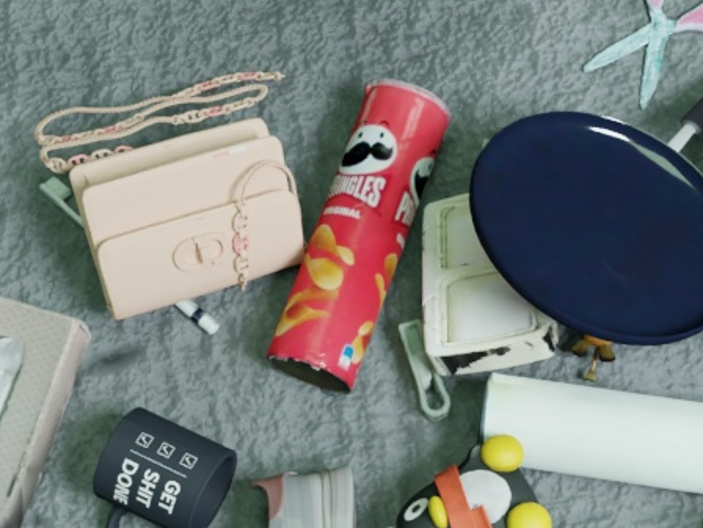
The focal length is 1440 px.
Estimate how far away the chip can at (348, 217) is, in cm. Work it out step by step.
Edges: (413, 86), (306, 381)
Physical size across the view ≈ 23.5 cm
Apparent size = √((413 − 306)² + (381 − 86)²) = 314 px
Depth = focal length × physical size / apparent size = 1440 × 23.5 / 314 = 107.8 cm
